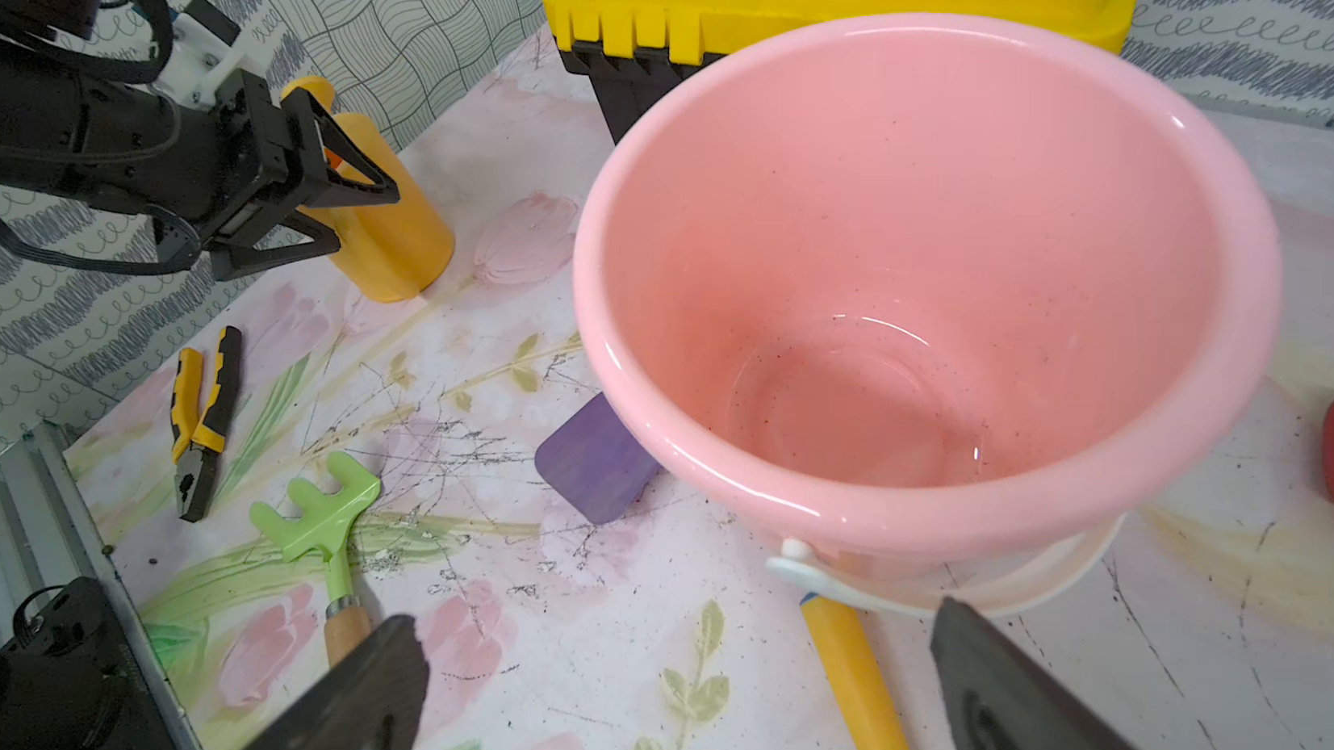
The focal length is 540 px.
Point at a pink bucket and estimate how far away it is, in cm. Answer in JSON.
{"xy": [930, 263], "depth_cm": 30.2}
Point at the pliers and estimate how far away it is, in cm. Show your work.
Position in the image: (198, 431)
Edge pixels: (170, 417), (228, 426)
Span in pixels = sqrt((228 - 170)^2 + (426 - 417)^2) = 59 px
Actual span: about 4.8 cm
Depth = focal length * actual span / span in pixels = 540 * 4.8 / 59 = 43.9 cm
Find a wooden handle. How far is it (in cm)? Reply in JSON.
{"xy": [337, 630], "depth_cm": 31.5}
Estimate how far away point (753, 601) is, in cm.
29.6
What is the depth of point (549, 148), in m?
0.563
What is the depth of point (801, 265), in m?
0.330
